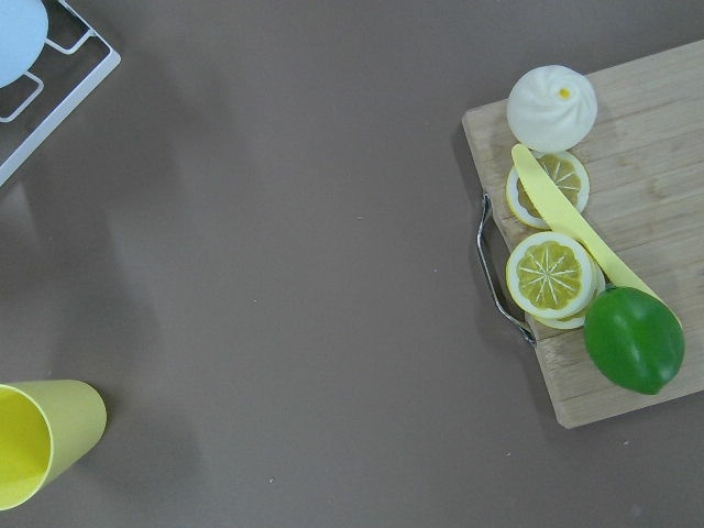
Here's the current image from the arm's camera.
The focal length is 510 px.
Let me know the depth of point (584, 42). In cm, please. Point (584, 42) sits about 39.4 cm away.
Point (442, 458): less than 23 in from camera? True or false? True
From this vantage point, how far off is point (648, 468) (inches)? It's roughly 14.5 in from the lens.
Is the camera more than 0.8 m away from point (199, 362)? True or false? False
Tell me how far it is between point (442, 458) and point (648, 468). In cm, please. Approximately 14.7 cm.
